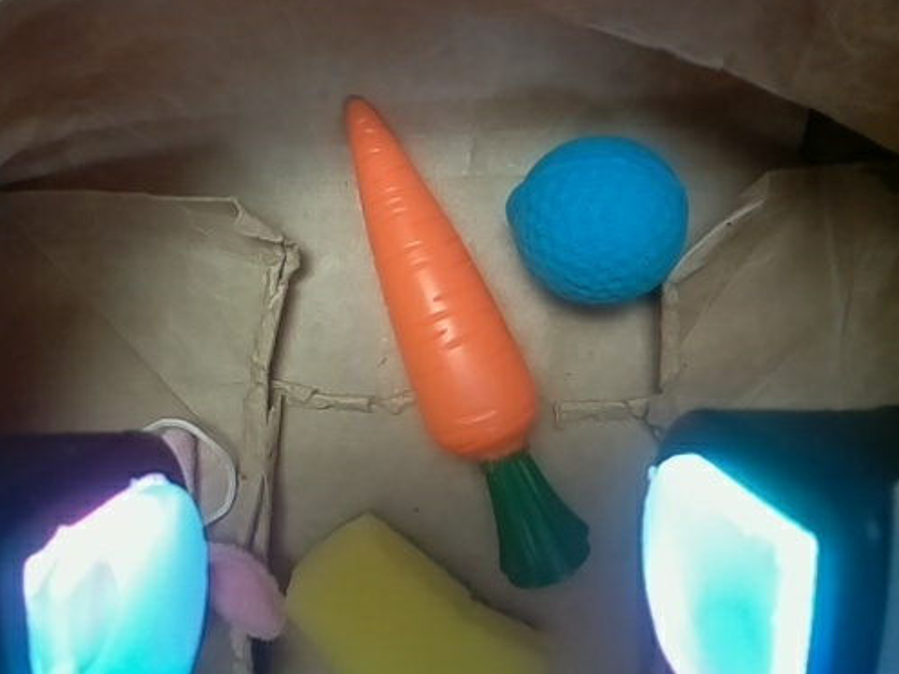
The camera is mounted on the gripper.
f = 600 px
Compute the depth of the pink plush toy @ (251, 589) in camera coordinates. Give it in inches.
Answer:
5.4 in
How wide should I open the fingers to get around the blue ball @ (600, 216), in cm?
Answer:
4.0 cm
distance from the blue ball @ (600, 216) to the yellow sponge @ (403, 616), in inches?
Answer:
4.0 in
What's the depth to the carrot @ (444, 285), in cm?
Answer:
14.5 cm
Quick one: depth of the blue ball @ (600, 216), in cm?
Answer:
13.4 cm
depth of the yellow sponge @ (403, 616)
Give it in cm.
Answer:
13.1 cm
